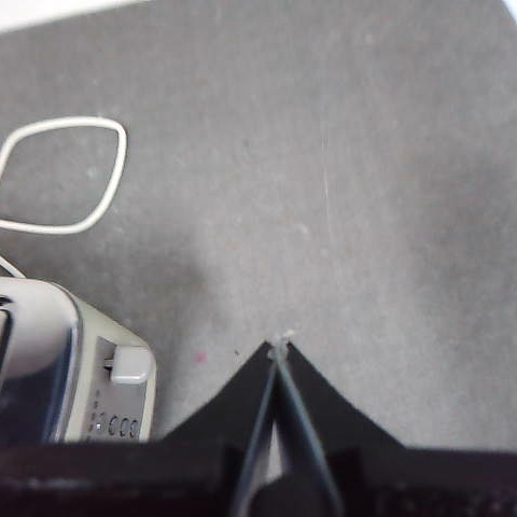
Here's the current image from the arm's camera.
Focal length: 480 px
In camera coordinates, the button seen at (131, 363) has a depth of 35.3 cm.
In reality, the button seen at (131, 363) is 2.8 cm wide.
